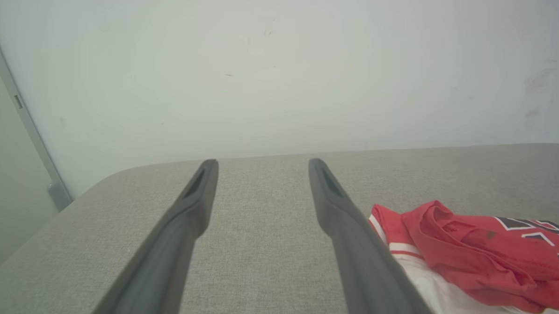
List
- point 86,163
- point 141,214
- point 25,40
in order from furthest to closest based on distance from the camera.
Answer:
point 86,163, point 25,40, point 141,214

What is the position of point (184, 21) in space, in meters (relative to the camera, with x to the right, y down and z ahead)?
(-0.228, -0.328, 0.524)

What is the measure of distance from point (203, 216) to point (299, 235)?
0.221 m

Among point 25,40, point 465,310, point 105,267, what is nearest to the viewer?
point 465,310

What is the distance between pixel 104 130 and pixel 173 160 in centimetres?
22.0

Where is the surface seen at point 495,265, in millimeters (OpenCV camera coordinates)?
(165, 83, 171)

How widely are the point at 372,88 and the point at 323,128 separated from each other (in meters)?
0.162

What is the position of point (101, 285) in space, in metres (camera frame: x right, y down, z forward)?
(-0.194, 0.141, 0.238)

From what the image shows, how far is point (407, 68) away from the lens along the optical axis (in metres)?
0.577

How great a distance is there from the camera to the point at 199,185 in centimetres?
8.8

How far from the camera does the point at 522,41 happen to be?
0.546m

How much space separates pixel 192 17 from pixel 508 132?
92.7cm

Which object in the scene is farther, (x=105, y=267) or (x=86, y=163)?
(x=86, y=163)

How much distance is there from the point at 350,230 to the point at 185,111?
25.05 inches

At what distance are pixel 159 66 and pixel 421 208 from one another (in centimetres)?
63.3

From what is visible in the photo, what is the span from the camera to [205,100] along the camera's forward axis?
0.608 m

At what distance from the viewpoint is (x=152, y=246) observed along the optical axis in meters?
0.065

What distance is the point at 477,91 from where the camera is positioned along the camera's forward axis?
604 mm

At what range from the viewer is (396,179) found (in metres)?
0.378

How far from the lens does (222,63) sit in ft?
1.860

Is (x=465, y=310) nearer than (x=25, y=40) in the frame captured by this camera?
Yes

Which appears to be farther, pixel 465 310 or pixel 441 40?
pixel 441 40

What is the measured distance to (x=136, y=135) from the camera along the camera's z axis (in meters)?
0.654
